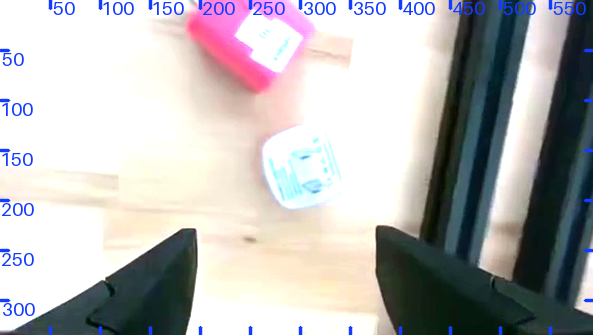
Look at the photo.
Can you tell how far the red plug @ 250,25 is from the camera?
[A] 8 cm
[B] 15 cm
B
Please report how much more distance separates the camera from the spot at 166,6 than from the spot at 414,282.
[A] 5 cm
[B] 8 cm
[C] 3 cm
B
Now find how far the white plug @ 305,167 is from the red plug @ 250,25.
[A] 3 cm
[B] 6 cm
B
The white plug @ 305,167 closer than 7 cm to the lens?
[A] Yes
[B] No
B
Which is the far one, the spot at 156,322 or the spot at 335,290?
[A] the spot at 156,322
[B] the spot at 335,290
B
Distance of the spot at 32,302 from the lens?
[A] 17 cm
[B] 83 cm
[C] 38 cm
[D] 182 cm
A
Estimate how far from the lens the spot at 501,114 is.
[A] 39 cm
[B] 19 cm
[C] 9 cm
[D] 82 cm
B
